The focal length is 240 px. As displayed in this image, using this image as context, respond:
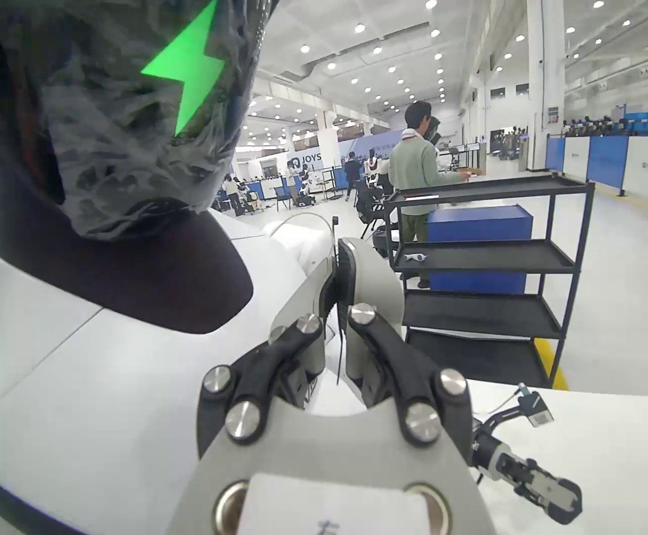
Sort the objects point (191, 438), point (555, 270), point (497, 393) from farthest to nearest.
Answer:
point (555, 270) → point (497, 393) → point (191, 438)

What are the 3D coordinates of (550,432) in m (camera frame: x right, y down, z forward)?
(0.523, 0.383, 0.523)

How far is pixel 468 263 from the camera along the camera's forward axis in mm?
1187

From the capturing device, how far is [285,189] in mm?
5562

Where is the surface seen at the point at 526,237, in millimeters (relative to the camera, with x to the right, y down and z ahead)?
(1236, -183, 1397)

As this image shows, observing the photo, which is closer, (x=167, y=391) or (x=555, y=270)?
(x=167, y=391)

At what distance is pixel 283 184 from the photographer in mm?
5558

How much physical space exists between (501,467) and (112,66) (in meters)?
0.578

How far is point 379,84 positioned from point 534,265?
6.133m

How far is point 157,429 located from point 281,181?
5864 millimetres

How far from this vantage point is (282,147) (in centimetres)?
567.0

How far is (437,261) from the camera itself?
1279 millimetres

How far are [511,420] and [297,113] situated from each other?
6353 mm

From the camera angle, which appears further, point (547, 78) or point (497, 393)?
point (547, 78)

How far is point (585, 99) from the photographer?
4065mm

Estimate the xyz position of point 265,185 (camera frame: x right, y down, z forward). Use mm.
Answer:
(-1270, -1891, 5460)

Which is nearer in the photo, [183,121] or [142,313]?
[183,121]

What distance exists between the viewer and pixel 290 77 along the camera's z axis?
16.607 ft

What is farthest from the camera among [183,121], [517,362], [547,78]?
[547,78]

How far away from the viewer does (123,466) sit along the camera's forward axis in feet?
0.413

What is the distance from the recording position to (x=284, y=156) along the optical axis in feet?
18.189

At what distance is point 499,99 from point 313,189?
4.815 m

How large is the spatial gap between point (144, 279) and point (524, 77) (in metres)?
7.769
